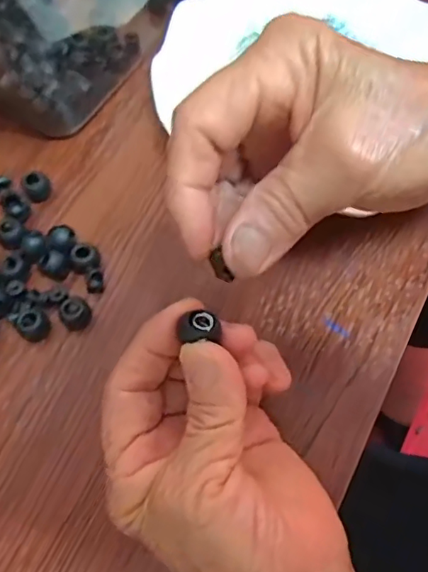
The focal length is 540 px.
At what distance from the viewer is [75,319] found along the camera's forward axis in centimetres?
28.5

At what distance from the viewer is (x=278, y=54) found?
0.583 ft

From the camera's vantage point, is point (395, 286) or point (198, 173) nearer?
point (198, 173)

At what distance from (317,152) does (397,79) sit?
0.113ft

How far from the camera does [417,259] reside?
0.29 metres

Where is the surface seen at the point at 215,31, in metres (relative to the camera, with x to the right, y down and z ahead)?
(0.003, -0.154, 0.348)

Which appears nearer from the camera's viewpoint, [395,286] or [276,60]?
[276,60]

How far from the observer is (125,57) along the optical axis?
36.2 cm

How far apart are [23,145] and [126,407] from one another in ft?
0.68

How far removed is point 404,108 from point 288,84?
38mm

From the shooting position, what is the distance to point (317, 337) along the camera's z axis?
11.08 inches

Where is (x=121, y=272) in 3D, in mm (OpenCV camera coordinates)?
(-50, -7, 310)

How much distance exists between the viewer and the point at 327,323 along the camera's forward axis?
11.19 inches

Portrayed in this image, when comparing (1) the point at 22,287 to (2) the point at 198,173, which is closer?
(2) the point at 198,173

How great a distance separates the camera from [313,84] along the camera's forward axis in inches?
7.00

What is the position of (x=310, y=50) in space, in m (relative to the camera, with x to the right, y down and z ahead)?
(0.031, -0.074, 0.177)

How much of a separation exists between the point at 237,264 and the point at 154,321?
3.8 cm

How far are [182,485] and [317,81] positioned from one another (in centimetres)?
13.9

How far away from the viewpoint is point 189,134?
18.0 centimetres

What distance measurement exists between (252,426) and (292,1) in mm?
273

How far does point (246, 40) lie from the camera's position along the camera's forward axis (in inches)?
13.84
